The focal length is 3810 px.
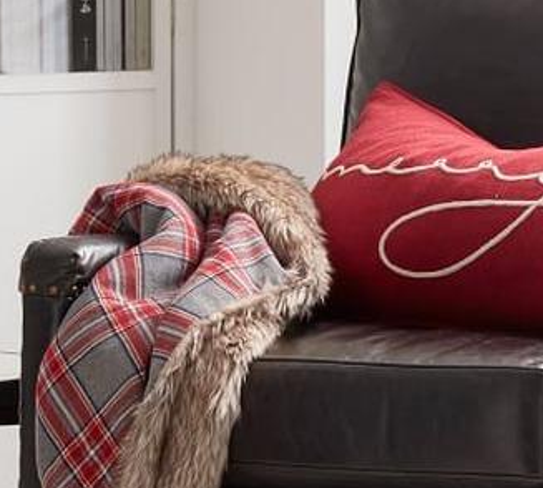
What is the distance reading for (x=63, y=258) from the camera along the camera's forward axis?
4.23 meters

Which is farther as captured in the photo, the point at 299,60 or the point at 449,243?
the point at 299,60

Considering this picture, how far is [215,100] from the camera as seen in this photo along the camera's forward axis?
693 cm

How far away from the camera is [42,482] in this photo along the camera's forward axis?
4.14 metres

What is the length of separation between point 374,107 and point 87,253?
70 centimetres

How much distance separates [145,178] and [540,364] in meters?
0.91

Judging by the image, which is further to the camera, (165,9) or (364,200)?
(165,9)

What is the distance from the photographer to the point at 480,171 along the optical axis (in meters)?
4.42

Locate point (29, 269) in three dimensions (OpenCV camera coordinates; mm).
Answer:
(-270, 29, 4258)

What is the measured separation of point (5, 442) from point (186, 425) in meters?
2.80

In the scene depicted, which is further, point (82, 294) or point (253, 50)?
point (253, 50)

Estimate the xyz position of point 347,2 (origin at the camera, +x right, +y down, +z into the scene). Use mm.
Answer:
(132, -418, 6602)

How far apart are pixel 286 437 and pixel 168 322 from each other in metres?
0.22

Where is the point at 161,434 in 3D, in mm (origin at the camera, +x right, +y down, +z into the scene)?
(-116, 201, 4036)

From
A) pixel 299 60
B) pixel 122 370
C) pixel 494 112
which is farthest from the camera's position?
pixel 299 60

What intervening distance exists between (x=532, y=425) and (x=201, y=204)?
87cm

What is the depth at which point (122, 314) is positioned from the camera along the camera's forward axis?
13.6ft

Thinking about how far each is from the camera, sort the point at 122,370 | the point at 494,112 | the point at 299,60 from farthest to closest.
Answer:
the point at 299,60
the point at 494,112
the point at 122,370

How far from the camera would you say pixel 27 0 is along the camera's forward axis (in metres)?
6.78

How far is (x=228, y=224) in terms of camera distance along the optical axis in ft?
14.8

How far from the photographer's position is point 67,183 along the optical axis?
22.3 feet

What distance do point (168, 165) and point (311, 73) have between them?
1.93 meters

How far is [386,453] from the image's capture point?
3933 mm
